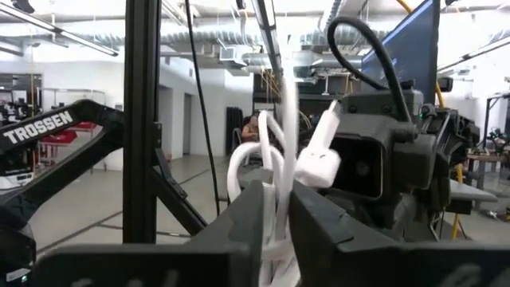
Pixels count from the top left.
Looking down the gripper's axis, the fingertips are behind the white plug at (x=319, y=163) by 1.7 centimetres.
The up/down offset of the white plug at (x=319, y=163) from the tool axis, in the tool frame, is 0.4 centimetres up.
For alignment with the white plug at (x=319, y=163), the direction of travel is right.
